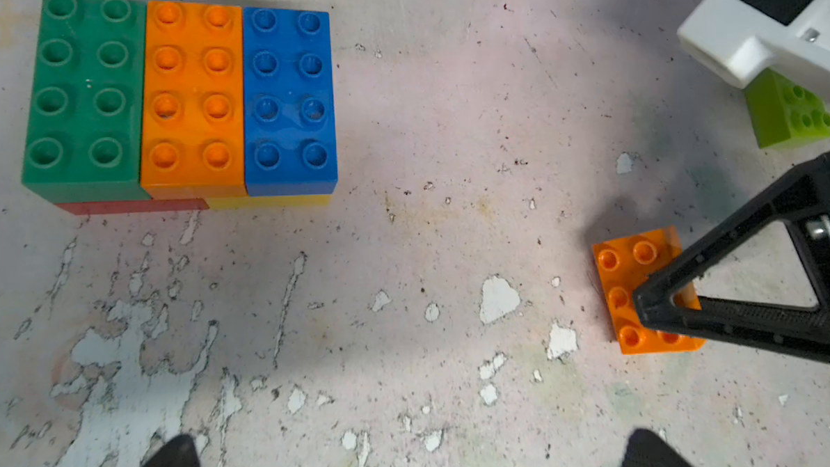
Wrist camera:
Is a right pan the correct fix for the dark green brick located at (85,113) being off-centre? Return JSON.
Answer: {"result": "no"}
Would the orange lego brick located at (192,165) appear on the left or right if this photo were shown unmirrored? Return JSON.
Answer: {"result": "left"}
If the orange lego brick located at (192,165) slid sideways at a constant speed, which way, right or left, would get it out of the photo sooner? Return JSON.
Answer: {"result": "left"}
